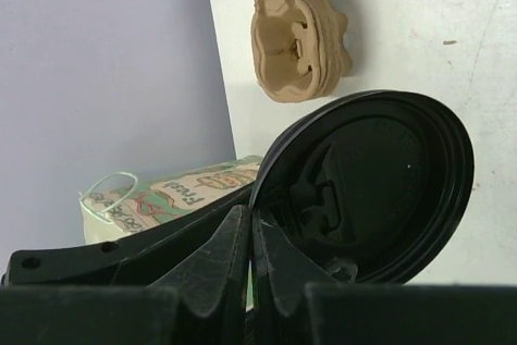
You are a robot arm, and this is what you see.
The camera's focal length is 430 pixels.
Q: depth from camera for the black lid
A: 17.1 cm
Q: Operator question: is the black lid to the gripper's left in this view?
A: no
